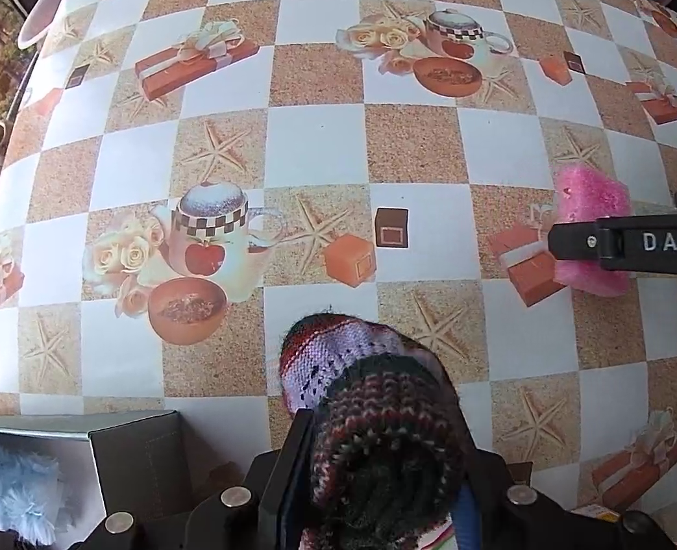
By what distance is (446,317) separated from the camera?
9.13 inches

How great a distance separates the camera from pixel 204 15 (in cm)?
28.2

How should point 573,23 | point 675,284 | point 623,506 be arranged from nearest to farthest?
point 623,506
point 675,284
point 573,23

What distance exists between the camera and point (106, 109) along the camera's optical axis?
0.264 metres

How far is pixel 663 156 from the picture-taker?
0.262 m

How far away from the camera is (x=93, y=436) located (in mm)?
124

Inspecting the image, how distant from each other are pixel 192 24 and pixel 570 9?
14.32 inches

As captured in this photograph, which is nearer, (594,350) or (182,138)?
(594,350)

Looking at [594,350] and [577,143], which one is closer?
[594,350]

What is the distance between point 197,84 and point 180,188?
89mm

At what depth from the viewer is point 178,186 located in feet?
0.820

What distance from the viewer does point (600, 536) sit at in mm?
55

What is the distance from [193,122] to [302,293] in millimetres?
150

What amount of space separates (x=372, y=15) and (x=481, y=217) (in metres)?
0.197

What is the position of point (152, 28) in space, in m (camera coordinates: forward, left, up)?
(0.280, 0.171, 0.224)

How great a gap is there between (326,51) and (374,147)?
9.6 cm

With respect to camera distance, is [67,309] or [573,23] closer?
[67,309]

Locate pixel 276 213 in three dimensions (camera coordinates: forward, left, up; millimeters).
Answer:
(245, 38, 38)

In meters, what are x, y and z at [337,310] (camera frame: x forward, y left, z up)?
(0.232, 0.000, -0.021)

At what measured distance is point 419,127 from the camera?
260 mm

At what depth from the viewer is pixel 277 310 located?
0.232 m

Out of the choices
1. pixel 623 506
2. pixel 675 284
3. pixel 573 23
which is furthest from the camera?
pixel 573 23

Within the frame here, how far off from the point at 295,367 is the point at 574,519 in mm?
90
